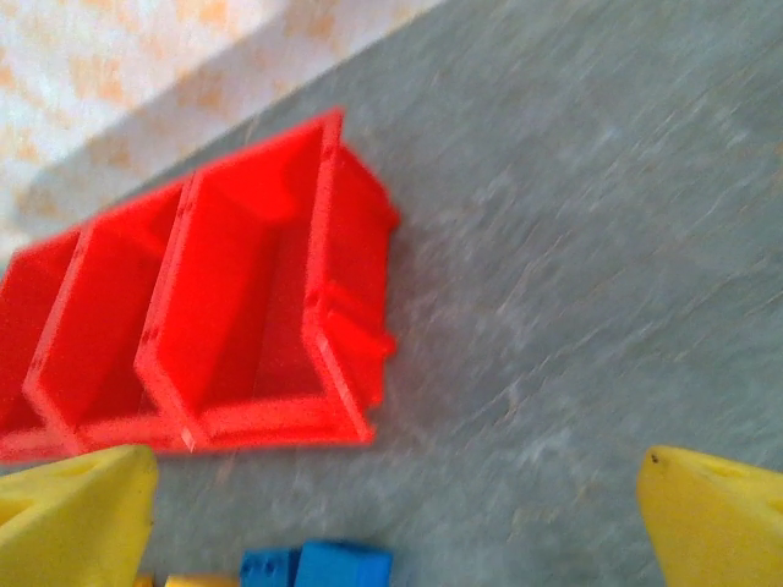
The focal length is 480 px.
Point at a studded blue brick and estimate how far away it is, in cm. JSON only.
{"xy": [327, 563], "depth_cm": 21.5}
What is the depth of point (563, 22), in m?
0.327
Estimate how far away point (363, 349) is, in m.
0.254
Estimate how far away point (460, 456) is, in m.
0.238
